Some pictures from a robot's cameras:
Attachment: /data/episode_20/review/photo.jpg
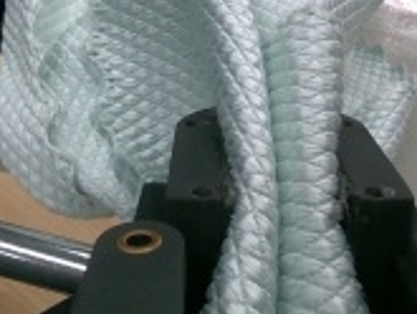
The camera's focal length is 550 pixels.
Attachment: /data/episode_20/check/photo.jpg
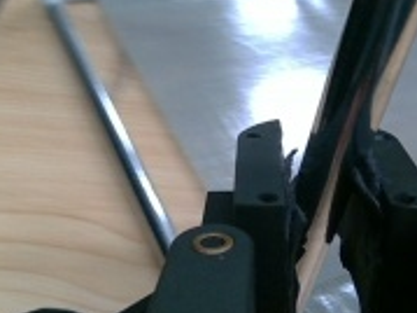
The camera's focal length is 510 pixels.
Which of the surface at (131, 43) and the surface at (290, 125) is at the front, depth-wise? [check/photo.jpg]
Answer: surface at (290, 125)
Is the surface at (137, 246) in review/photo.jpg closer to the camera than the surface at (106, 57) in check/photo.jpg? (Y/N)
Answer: Y
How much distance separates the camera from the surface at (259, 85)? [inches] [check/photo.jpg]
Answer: 10.8
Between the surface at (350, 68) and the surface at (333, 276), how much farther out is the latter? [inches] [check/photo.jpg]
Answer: 4.1
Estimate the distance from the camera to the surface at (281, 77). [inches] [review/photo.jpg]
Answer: 3.7
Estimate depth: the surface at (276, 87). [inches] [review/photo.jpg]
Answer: 3.7
